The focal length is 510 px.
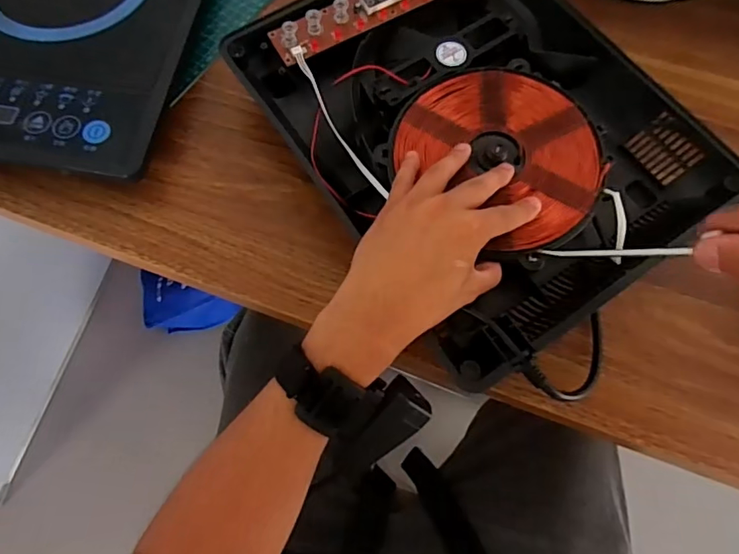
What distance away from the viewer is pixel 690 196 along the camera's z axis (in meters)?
0.421

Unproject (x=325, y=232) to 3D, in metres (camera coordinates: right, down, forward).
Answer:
(-0.039, -0.038, 0.411)

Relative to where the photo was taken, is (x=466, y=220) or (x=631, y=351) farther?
(x=631, y=351)

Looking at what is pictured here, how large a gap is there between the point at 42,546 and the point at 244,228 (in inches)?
42.65

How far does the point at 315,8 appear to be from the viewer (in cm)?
41.1

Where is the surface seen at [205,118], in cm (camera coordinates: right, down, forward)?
(-15.2, -14.6, 44.5)

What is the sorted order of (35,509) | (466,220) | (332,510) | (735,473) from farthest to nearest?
(35,509), (332,510), (735,473), (466,220)

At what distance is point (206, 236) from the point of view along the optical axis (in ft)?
1.345

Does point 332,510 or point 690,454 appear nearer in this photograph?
point 690,454

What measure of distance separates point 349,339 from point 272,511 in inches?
4.44

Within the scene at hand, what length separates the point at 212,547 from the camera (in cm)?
29.0

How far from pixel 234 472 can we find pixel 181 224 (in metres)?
0.210

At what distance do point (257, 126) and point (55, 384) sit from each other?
947mm

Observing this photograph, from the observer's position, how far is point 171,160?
16.89 inches

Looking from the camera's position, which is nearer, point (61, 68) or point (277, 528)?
point (277, 528)

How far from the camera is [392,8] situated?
429 millimetres

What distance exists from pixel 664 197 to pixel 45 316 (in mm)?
1101

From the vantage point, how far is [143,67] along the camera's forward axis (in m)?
0.420

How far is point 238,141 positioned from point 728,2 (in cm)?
48.7

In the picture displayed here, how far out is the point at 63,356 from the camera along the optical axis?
1087mm

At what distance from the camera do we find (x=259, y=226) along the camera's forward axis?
0.418 metres

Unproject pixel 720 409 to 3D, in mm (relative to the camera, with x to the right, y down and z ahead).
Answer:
(248, 93, 397)

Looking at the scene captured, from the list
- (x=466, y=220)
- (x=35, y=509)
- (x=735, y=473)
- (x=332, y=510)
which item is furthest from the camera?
(x=35, y=509)
